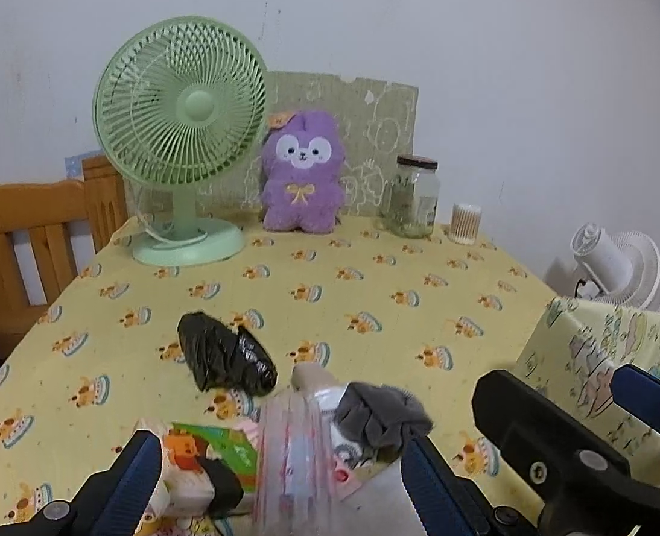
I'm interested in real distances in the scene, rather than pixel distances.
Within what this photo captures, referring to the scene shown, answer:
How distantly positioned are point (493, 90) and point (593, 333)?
0.615 meters

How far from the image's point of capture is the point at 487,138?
2.348ft

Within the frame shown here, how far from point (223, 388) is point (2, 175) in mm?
738

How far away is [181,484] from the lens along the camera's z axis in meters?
0.132

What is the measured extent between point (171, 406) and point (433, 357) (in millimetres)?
233

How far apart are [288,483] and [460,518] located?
11.1cm

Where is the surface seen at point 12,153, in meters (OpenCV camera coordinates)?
(-0.636, -0.284, 0.540)

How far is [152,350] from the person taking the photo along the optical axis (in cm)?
29.9

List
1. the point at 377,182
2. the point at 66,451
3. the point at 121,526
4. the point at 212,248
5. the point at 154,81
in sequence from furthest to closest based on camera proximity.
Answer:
the point at 377,182
the point at 212,248
the point at 154,81
the point at 66,451
the point at 121,526

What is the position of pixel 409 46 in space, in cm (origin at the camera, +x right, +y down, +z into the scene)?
(16.7, -43.7, 62.3)

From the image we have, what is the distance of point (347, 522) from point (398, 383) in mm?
149

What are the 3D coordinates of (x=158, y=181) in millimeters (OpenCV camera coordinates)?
(-195, -108, 396)

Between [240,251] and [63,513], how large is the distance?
19.29 inches

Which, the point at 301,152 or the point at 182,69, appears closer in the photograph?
the point at 182,69

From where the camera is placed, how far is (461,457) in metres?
0.222

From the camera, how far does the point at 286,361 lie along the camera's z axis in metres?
0.306

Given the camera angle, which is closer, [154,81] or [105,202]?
[154,81]

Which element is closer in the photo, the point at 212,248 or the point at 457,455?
the point at 457,455

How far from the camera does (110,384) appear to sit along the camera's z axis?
25.1 centimetres

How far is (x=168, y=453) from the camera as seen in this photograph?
0.147 m

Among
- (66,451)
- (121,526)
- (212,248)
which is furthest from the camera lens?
(212,248)

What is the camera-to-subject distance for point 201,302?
0.386 metres

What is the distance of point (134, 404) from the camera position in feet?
0.775
